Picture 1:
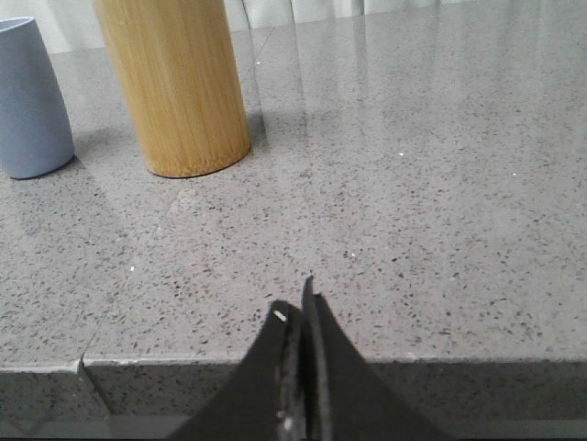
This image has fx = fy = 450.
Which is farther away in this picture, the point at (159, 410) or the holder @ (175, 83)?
holder @ (175, 83)
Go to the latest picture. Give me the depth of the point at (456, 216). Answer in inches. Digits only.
9
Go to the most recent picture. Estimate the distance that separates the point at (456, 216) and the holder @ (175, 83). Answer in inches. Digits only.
7
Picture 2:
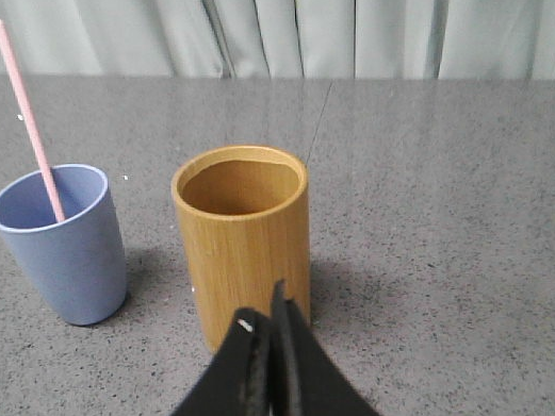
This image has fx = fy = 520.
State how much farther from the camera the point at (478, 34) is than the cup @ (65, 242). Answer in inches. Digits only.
13
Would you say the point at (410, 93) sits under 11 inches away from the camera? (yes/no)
no
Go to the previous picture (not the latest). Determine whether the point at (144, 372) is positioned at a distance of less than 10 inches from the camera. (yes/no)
yes
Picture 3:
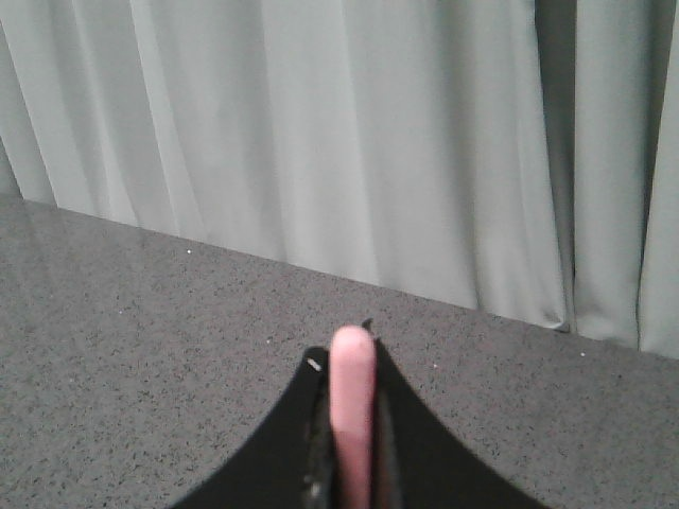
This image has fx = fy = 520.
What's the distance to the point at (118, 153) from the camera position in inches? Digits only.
29
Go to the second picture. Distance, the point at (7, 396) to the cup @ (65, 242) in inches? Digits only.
5
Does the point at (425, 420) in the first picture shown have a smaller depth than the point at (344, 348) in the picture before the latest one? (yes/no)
yes
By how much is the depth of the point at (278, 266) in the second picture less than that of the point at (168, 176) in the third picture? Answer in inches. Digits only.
16
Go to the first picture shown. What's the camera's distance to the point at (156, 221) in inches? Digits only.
11
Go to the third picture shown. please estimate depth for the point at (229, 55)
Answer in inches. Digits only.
23
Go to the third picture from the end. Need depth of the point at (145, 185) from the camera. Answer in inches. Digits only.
13
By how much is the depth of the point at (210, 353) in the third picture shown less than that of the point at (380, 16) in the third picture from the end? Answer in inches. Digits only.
6
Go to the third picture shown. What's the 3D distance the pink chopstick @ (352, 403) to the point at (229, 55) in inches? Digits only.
22
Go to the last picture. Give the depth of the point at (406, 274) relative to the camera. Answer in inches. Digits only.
23
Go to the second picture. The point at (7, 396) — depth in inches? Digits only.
14
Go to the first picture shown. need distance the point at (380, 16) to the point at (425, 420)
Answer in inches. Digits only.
27
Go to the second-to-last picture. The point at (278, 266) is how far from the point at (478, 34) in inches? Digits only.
20
